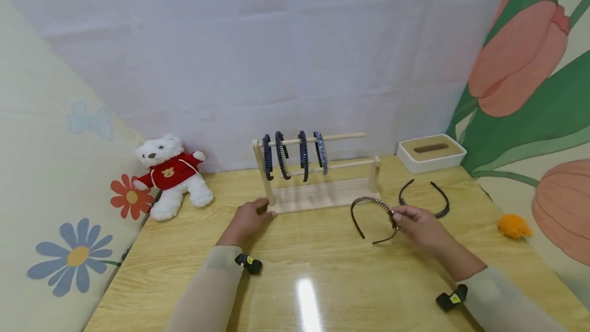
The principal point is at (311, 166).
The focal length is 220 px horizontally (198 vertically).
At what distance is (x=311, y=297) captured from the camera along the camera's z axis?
1.594ft

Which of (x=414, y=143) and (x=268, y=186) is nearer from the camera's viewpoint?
(x=268, y=186)

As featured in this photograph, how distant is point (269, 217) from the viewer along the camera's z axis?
24.38 inches

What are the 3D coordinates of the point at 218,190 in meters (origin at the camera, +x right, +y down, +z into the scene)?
(-0.306, 0.086, 0.736)

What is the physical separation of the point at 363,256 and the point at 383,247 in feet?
0.18

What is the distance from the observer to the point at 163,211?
63.9 cm

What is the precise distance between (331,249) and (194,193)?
439 millimetres

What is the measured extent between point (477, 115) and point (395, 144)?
0.804ft

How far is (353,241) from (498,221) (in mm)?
372

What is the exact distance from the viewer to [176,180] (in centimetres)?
69.0

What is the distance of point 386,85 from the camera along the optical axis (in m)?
0.64

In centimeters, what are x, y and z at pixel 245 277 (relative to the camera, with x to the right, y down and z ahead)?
(-15.2, 27.9, 51.3)

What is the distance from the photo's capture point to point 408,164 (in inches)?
28.65

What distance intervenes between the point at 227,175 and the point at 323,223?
40.2 cm

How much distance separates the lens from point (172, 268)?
543 mm

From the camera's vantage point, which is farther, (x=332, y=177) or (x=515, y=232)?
(x=332, y=177)

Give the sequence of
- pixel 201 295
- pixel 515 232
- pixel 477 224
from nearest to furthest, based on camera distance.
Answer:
1. pixel 201 295
2. pixel 515 232
3. pixel 477 224

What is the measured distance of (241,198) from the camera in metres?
0.72

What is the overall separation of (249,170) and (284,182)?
164 millimetres

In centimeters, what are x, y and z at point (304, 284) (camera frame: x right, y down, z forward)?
(-1.9, 29.0, 50.2)

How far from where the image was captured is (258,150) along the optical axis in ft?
1.71

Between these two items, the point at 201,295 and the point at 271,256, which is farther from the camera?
the point at 271,256

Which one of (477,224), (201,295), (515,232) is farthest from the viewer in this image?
(477,224)
